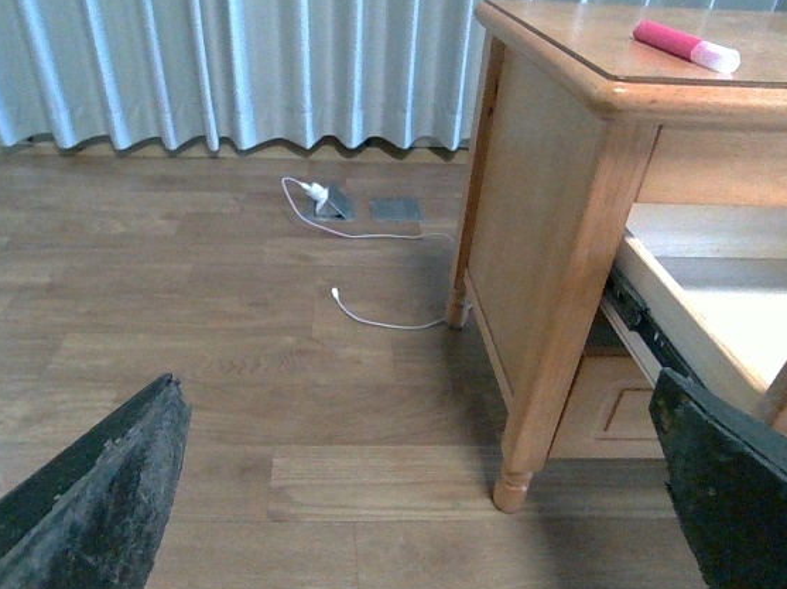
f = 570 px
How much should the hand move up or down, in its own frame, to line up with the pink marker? up: 0.8 cm
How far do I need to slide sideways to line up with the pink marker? right: 24.7 cm
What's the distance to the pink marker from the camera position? 39.4 cm
